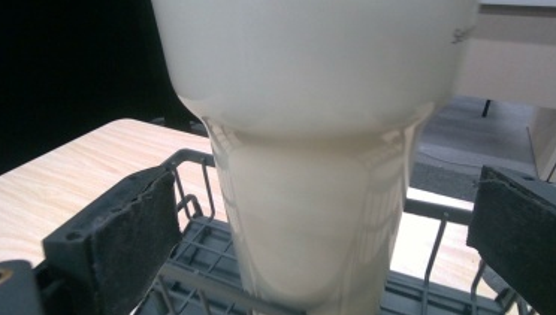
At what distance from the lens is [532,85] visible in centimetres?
121.6

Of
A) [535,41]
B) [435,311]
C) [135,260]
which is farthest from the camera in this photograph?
[535,41]

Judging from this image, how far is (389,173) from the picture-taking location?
10.6 cm

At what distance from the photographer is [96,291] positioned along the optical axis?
0.065m

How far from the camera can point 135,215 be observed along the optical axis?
0.075m

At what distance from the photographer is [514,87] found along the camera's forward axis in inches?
49.11

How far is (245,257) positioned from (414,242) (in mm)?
210

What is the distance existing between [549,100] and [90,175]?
5.070 feet

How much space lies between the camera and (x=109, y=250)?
6.7 cm

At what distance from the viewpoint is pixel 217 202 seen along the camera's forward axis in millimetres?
357

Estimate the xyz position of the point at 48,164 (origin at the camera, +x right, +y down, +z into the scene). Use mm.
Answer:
(-299, 10, 435)

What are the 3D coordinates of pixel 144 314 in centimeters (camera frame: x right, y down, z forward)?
(-9.4, 11.1, 23.3)

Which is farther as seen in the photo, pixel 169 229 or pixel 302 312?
pixel 302 312

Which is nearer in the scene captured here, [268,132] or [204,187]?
[268,132]

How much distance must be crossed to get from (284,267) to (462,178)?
1.531 metres

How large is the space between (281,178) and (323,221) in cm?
2.2

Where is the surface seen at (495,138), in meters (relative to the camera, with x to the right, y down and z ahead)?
(1.163, -0.104, 1.674)

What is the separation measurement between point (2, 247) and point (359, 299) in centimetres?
34.5

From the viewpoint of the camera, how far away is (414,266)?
0.270 metres

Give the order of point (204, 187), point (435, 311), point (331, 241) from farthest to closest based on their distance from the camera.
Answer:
1. point (204, 187)
2. point (435, 311)
3. point (331, 241)

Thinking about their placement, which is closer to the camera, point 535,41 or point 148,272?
point 148,272

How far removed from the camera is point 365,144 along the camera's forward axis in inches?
3.65

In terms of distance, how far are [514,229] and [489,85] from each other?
1498mm
